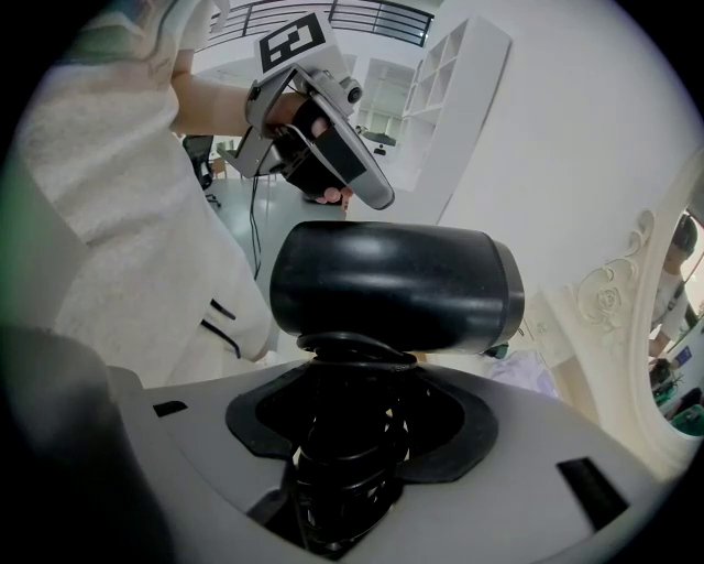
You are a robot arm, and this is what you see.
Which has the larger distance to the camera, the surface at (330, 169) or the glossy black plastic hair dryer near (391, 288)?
surface at (330, 169)
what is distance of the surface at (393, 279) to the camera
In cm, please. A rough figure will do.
8
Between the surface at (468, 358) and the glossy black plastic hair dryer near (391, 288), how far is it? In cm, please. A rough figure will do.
24
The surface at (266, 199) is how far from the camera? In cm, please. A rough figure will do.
215
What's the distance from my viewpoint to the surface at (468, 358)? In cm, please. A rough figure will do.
21
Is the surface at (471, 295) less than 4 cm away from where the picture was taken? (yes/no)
No
